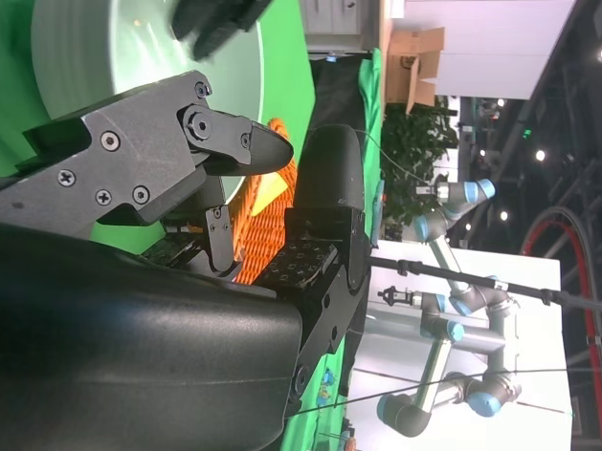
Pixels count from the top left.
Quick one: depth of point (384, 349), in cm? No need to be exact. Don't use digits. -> one hundred ninety-nine centimetres
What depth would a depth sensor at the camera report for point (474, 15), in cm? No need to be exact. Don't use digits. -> two hundred twenty-seven centimetres
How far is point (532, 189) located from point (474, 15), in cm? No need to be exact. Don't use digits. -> three hundred eighty centimetres
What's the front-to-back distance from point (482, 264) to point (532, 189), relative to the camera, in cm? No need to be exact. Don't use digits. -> three hundred twenty-five centimetres
